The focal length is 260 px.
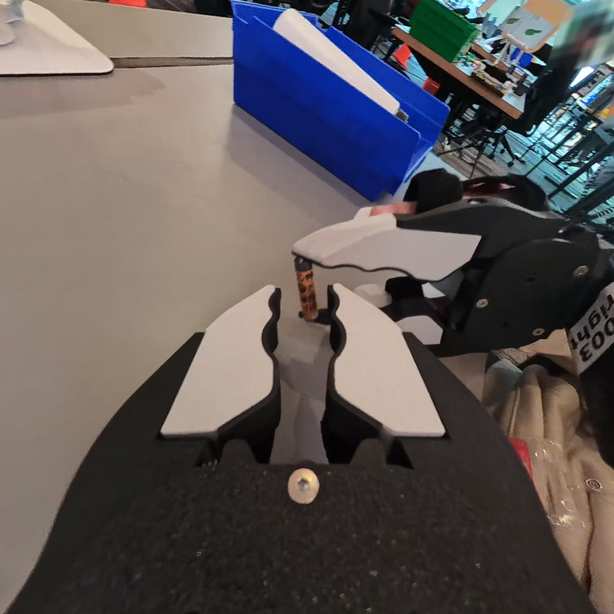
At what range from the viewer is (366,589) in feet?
0.12

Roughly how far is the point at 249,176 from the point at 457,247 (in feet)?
0.88

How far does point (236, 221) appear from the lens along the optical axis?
0.27 meters

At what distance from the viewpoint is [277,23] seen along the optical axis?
0.32m

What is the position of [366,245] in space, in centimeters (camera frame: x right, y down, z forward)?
(2.9, -3.1, 12.8)

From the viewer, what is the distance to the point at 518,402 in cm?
30.7

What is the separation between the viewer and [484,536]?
43 millimetres

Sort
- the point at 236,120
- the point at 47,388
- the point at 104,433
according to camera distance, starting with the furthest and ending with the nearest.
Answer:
1. the point at 236,120
2. the point at 47,388
3. the point at 104,433

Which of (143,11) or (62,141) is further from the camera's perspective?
(143,11)

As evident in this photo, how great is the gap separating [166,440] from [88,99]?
39.8cm

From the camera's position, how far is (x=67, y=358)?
156 millimetres

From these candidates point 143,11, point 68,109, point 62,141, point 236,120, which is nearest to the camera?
point 62,141

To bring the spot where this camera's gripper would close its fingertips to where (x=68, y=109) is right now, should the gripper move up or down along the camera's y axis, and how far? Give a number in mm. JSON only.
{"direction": "up", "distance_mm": 193}

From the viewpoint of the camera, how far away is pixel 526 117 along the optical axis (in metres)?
2.87

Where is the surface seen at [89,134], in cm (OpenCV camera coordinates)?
(-21.6, -17.1, 25.6)

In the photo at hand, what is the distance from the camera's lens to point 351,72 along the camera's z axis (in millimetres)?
332

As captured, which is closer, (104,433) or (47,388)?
(104,433)

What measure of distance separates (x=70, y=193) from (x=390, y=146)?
33.2cm

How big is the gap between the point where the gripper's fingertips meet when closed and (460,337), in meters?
0.10

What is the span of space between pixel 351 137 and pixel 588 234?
293 mm

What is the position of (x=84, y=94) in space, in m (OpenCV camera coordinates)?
(-0.245, -0.234, 0.283)

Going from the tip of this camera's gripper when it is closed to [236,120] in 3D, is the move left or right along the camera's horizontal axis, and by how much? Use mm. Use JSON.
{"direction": "left", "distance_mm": 99}

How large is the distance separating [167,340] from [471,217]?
19.5cm

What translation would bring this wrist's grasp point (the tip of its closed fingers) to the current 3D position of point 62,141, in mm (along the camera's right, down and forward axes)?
(-227, -145, 97)

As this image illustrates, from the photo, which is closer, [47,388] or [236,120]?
[47,388]

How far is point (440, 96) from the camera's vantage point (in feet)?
4.46
